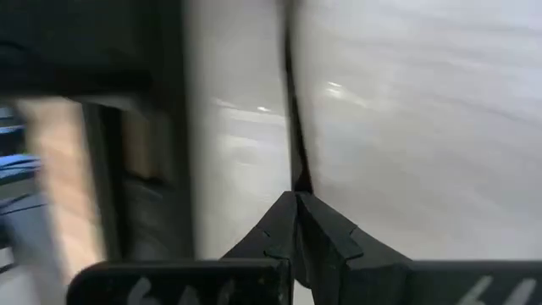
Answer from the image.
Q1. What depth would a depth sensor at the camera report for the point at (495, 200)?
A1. The point at (495, 200) sits about 0.097 m away.

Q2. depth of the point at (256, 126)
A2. The point at (256, 126) sits about 0.127 m away.

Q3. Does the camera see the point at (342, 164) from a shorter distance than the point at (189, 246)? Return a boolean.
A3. True

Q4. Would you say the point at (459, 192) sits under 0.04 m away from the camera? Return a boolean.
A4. False

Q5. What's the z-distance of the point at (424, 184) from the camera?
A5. About 0.101 m.

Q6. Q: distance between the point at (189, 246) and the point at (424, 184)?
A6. My estimate is 0.131 m.

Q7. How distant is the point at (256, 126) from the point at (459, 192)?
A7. Somewhere around 0.086 m.

